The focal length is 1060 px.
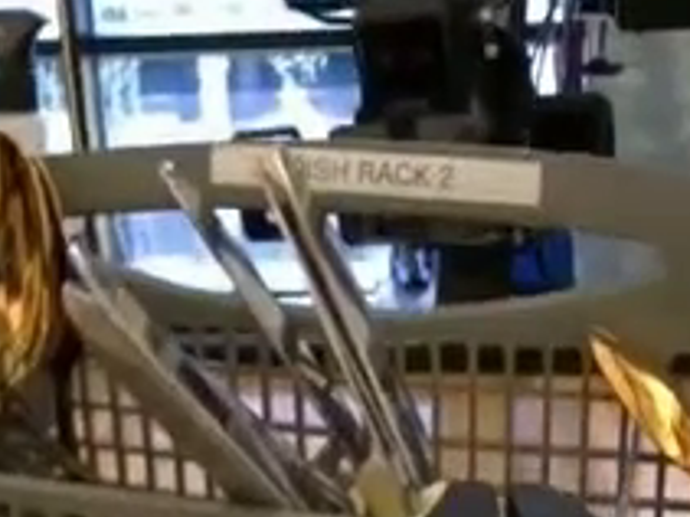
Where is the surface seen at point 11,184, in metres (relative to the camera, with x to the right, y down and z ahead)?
(-0.089, -0.019, 0.290)

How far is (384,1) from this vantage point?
0.522m

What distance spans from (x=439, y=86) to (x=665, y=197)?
0.236 metres

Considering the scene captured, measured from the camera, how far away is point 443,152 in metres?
0.312

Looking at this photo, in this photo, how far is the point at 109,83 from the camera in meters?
3.286

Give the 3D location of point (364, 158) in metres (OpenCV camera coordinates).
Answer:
(0.006, -0.029, 0.317)

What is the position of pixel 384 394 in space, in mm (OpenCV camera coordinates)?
(12, 39, 304)

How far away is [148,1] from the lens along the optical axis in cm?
320.4

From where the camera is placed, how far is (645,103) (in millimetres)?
2269

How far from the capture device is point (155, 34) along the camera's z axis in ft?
10.556

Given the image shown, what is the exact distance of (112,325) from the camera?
271mm

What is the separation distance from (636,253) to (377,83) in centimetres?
23.7

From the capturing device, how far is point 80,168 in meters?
0.350

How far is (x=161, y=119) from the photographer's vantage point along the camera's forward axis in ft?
10.787
